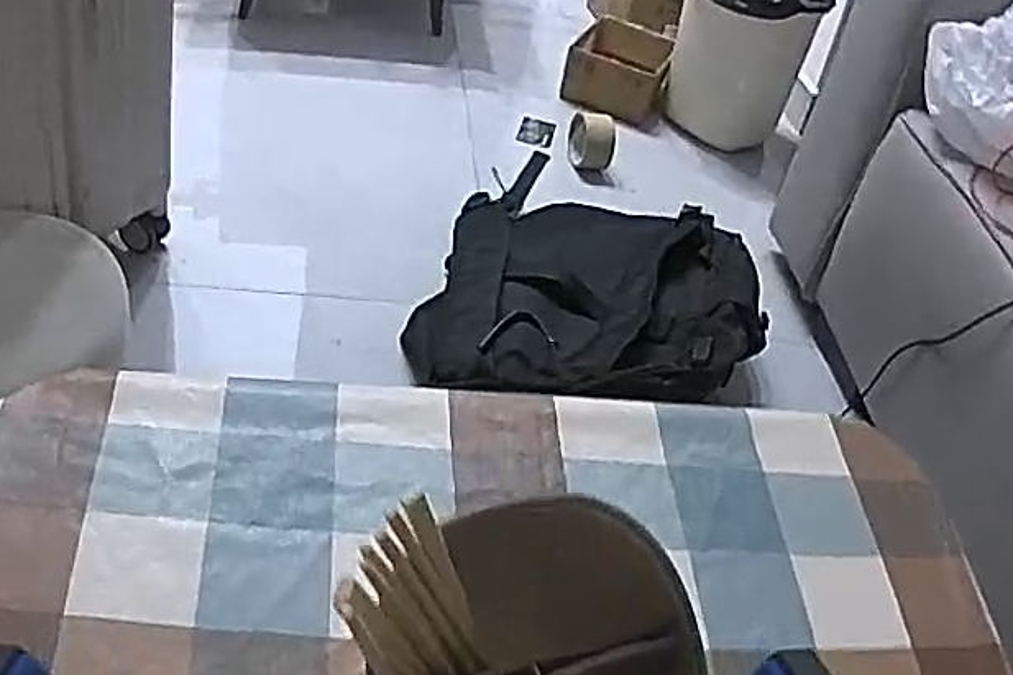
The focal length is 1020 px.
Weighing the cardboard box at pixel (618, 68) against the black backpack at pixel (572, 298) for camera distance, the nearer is the black backpack.
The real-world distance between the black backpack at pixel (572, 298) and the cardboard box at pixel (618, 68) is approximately 62.1 cm.
